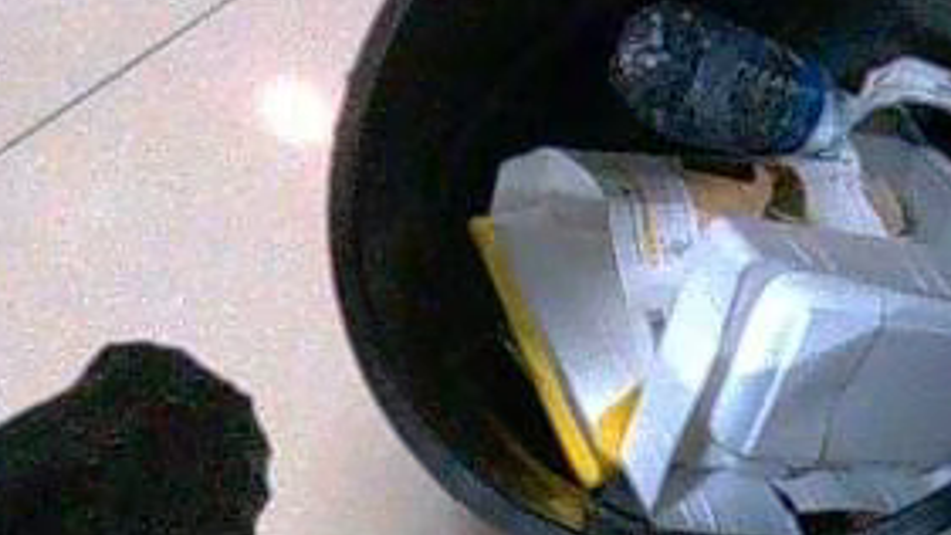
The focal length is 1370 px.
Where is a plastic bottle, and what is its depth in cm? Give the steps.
Position in the image: (695, 76)
Endpoints: (699, 151), (754, 35)
Span in the image = √((754 − 699)² + (151 − 35)²) = 128 px
Physical span ≈ 4.6 cm
Depth = focal length × physical span ÷ span in the image = 1370 × 4.6 ÷ 128 = 49.2 cm
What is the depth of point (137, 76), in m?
0.787
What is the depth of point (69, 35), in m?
0.814
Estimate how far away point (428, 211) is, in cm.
46.0
